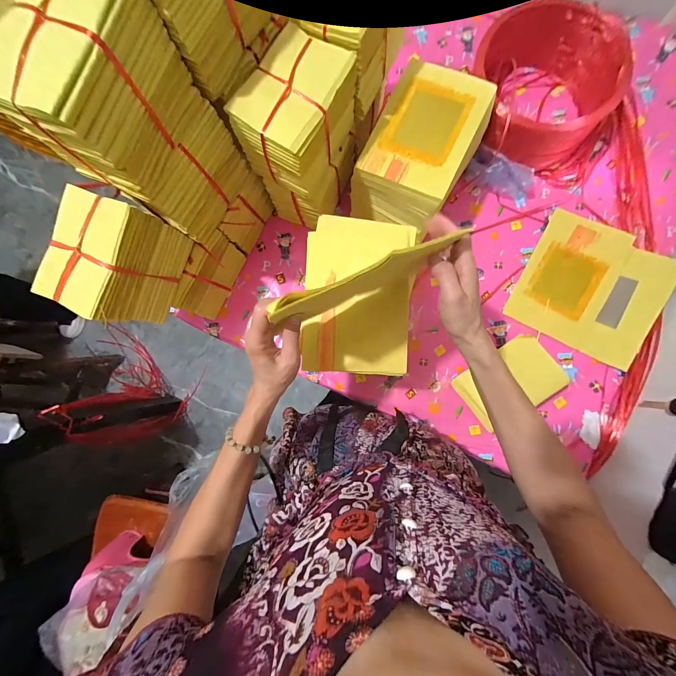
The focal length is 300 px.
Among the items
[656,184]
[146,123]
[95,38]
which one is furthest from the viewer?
[656,184]

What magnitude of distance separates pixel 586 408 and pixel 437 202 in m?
0.483

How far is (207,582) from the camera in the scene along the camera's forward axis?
0.345m

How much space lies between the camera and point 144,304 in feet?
1.576

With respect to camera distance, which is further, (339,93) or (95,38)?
(339,93)

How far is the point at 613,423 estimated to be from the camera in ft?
1.870

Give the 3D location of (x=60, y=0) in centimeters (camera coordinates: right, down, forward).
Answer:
(-26.6, -32.3, 29.1)

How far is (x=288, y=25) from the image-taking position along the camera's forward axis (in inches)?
16.93

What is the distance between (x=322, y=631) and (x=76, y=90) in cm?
47.5

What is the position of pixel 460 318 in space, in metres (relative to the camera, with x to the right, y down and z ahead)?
(0.135, -0.021, 0.335)

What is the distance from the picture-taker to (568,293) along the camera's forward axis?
0.622m

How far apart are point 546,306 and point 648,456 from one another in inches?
11.66

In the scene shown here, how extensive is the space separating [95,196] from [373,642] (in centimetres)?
57.2

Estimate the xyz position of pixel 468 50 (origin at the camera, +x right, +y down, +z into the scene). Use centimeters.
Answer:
(29.8, -65.6, 69.3)

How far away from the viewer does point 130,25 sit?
304mm

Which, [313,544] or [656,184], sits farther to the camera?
[656,184]

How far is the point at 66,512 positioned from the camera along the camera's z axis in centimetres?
132.9

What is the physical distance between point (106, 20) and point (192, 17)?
0.329ft

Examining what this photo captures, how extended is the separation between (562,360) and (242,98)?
713 millimetres

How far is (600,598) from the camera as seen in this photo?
0.856 feet

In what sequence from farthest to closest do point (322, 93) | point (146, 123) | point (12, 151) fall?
point (12, 151) > point (322, 93) > point (146, 123)

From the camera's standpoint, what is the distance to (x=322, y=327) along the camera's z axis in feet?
1.554

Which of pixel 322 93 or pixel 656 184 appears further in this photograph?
pixel 656 184
